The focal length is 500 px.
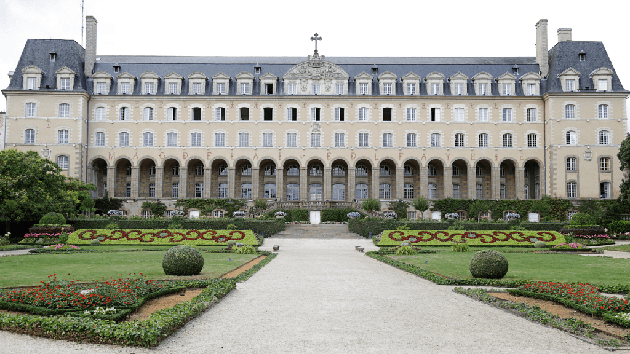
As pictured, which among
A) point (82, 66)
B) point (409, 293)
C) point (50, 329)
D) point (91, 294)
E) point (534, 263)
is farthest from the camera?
point (82, 66)

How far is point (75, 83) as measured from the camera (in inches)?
1849

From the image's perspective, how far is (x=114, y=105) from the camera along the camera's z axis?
157 feet

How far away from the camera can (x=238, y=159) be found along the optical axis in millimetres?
48125

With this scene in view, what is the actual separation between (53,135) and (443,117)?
3694cm

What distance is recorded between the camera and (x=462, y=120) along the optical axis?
48.2 metres

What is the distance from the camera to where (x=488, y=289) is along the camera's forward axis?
12.8 meters

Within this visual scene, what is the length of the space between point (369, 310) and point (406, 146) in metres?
39.4

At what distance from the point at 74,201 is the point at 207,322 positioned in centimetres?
3133

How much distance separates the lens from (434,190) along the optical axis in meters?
49.9

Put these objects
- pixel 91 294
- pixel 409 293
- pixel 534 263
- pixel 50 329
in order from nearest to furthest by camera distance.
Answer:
pixel 50 329 → pixel 91 294 → pixel 409 293 → pixel 534 263

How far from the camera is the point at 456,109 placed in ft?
159

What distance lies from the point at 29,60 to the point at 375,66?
33.6 metres

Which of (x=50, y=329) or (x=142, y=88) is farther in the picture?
(x=142, y=88)

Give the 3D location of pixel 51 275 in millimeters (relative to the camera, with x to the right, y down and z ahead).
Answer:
(-6378, 2395, 12062)

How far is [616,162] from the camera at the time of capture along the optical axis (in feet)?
148

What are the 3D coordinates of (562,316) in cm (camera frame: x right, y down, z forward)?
(471, 266, 945)

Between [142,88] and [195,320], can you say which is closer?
[195,320]

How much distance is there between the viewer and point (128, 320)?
877 cm

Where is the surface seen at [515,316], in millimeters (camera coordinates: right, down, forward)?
(3874, 2700, 9594)

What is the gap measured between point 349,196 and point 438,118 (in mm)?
11612

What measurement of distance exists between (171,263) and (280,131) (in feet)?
114
